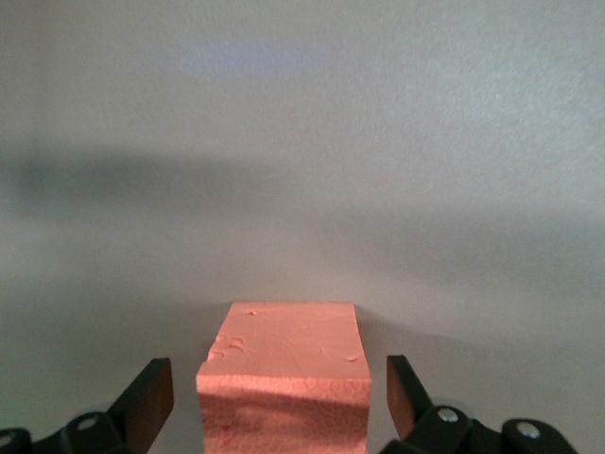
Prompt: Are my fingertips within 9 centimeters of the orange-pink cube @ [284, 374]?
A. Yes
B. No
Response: A

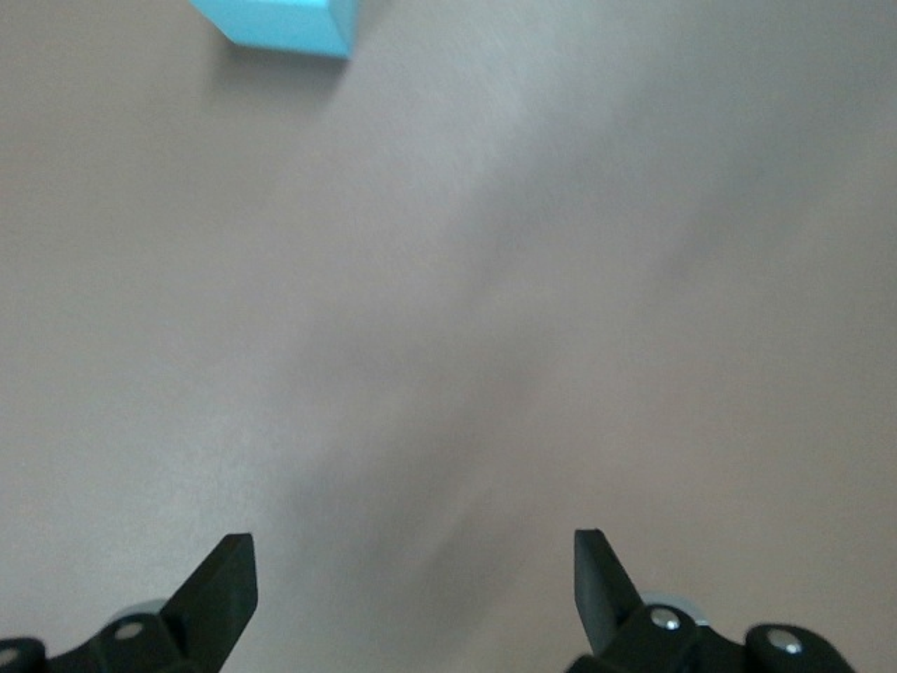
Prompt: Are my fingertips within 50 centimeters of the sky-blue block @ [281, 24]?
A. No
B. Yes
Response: B

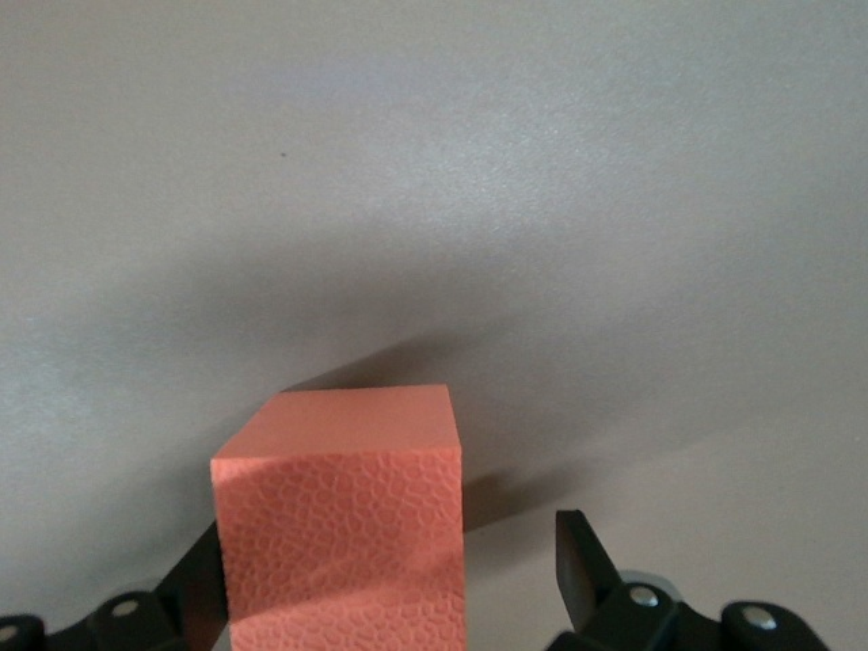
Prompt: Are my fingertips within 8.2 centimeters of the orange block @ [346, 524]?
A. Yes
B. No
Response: A

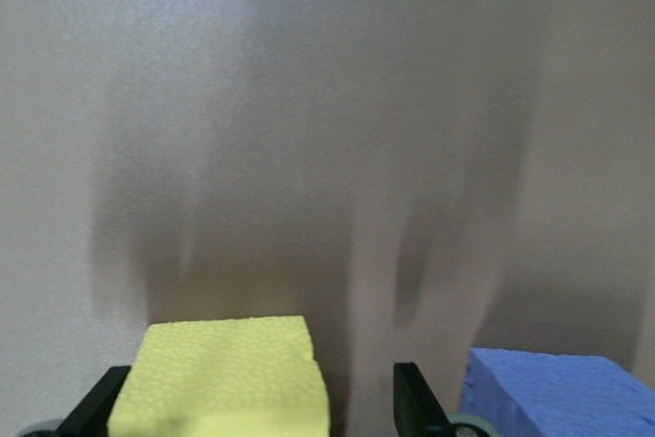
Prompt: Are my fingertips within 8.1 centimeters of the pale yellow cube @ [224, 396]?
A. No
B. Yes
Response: B

